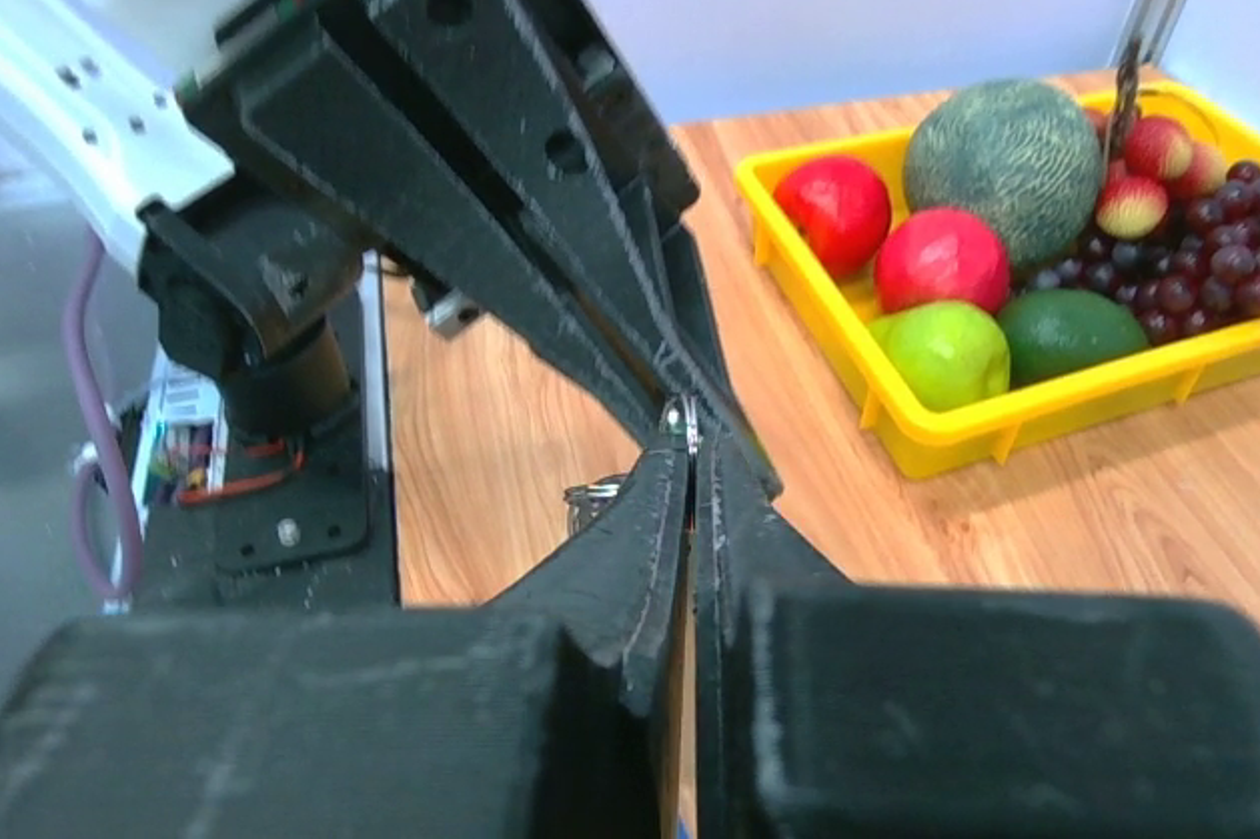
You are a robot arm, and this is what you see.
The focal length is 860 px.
Input: If you ran np.flipud on the photo, which side would the melon appear on, left or right?
Output: right
Input: If I poke the melon on its right side, will it slide toward the centre of the photo?
Output: yes
Input: Suppose a robot must pull the fruit tray located at (934, 439), not push it, so it ends up further off-centre in the image. Which side of the fruit tray located at (934, 439) should the gripper hold, left or right?
Output: right
Input: Pushing it toward the image centre, which direction does the fruit tray located at (934, 439) go: right or left?
Output: left
